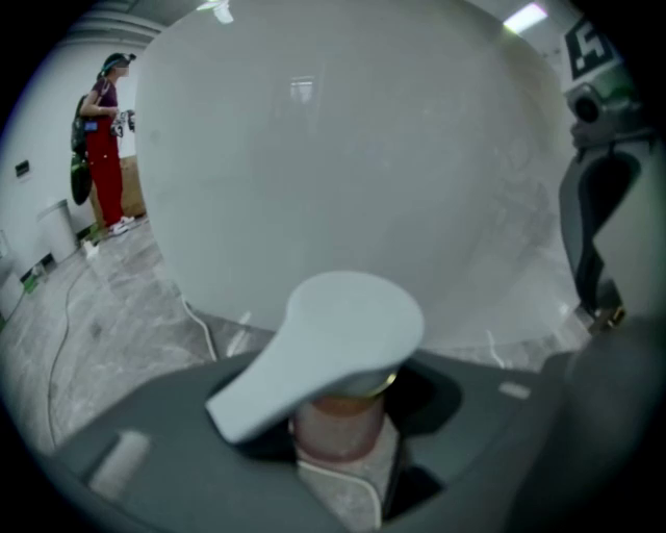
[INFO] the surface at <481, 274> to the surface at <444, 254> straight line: 9 cm
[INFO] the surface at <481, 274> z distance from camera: 19 cm
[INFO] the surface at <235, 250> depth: 21 cm
